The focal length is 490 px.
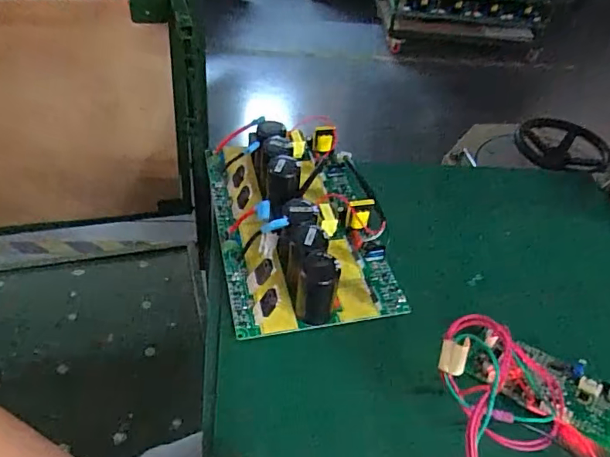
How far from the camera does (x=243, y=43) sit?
2.785m

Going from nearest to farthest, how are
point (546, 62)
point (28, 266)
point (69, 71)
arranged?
point (69, 71) → point (28, 266) → point (546, 62)

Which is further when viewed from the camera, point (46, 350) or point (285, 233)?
point (46, 350)

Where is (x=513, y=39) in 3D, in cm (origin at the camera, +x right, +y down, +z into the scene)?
(105.3, -95.4, 247.8)

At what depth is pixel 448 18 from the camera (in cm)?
244.1

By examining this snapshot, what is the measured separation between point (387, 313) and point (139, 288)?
0.852m

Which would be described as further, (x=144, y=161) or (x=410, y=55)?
(x=410, y=55)

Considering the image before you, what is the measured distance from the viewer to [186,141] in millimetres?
1002

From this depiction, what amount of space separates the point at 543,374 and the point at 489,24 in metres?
2.464

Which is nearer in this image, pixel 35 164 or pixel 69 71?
pixel 69 71

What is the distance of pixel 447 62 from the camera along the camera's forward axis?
260.1 centimetres

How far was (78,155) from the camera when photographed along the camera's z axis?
91.9 cm

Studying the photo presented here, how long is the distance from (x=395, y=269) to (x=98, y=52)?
62.9 cm

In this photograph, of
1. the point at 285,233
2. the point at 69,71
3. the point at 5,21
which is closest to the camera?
the point at 285,233

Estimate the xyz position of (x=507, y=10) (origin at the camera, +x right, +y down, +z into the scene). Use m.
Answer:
(0.973, -1.049, 2.358)

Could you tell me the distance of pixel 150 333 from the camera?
1033 millimetres

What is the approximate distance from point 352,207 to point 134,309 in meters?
0.794

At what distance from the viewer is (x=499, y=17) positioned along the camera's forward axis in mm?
2427

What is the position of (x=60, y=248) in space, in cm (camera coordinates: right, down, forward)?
(-73.8, 6.0, 147.8)

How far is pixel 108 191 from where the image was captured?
1003 mm

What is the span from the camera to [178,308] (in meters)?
1.079

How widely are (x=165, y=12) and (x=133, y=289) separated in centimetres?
61.9

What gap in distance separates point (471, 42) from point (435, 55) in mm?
187
